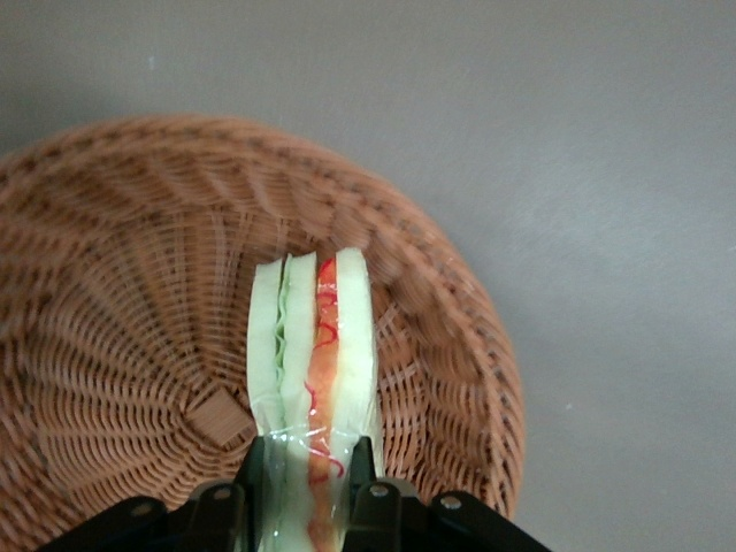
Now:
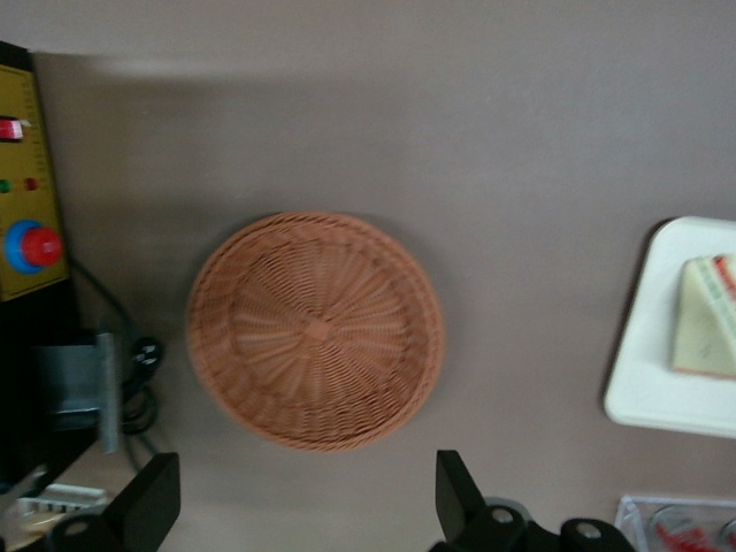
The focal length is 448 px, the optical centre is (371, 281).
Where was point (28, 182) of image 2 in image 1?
out of view
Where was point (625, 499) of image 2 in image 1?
out of view
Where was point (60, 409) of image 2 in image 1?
out of view
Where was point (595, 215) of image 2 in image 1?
out of view
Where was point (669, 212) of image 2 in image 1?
out of view
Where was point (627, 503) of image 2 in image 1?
out of view
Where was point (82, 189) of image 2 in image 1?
out of view
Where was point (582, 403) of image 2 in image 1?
out of view
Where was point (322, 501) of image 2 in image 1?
out of view
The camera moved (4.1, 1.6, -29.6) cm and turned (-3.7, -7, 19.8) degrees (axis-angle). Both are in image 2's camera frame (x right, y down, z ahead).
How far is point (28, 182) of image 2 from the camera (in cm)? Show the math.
Match in image 1: out of view, so can't triangulate
Depth by eye ≈ 47.3 cm
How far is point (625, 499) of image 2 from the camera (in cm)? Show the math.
Match in image 1: out of view, so can't triangulate
Depth by eye ≈ 60.8 cm
